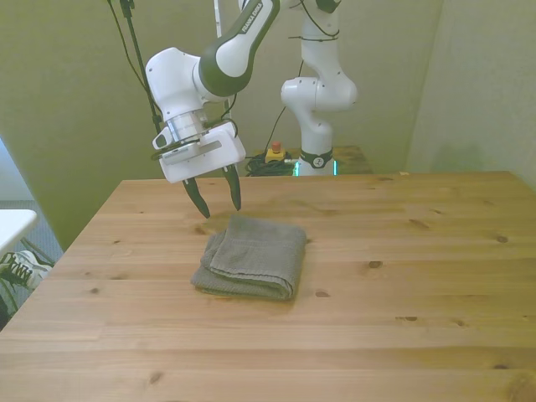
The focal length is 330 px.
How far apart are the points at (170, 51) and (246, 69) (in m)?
0.156
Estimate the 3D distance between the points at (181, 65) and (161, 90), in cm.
6.4
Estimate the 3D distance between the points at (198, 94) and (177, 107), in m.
0.064
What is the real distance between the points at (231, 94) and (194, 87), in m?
0.094
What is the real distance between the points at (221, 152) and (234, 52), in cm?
18.9
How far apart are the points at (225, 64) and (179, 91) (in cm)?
11.3
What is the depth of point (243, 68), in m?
0.614
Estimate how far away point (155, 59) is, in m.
0.633
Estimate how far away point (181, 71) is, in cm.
64.8
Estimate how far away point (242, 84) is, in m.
0.627
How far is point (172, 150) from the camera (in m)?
0.706
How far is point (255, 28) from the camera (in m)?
0.642
